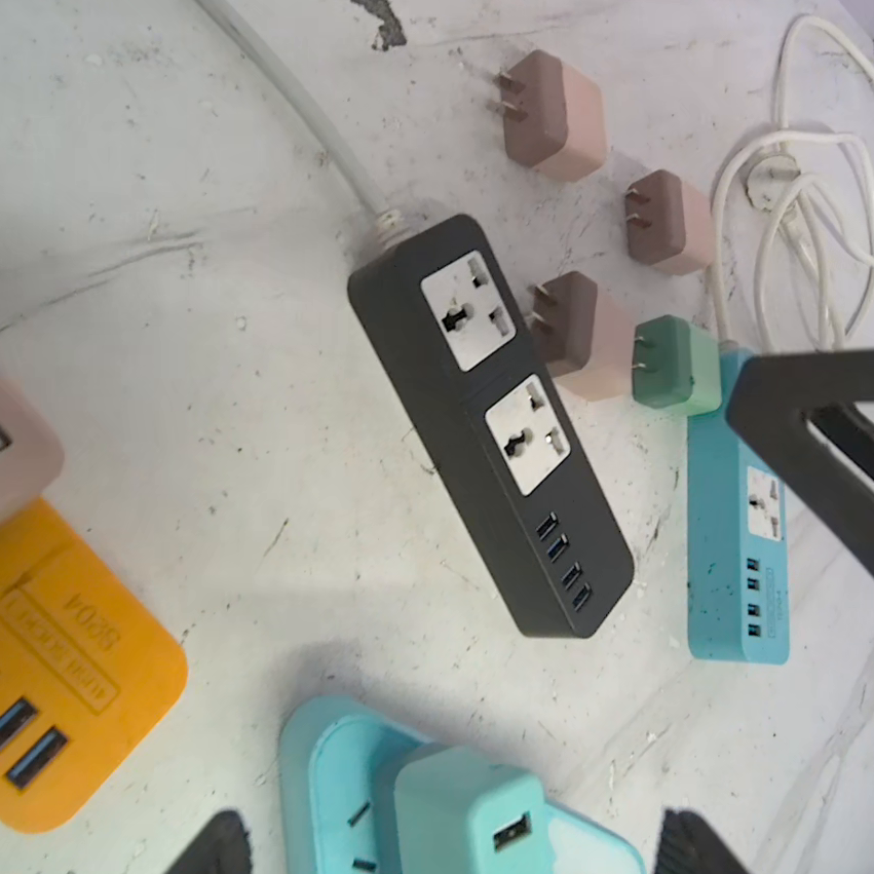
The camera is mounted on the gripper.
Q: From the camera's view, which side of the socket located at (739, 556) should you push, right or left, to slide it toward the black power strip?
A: right
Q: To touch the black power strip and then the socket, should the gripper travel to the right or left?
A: right
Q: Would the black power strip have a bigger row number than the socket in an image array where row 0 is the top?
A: no
